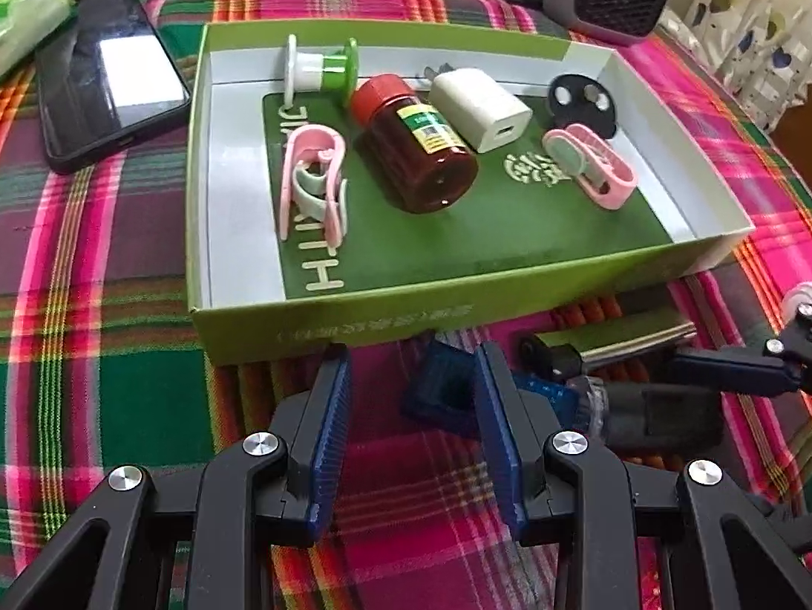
The span of the brown bottle @ (429,166) along its longest direction is 0.061 metres.
From the white charger @ (486,116) to the green box @ (523,244) it is 0.060 metres.
distance from the phone @ (111,86) to the brown bottle @ (429,166) is roughly 0.159 metres
From the image, the width of the brown bottle @ (429,166) is estimated at 0.029 metres.
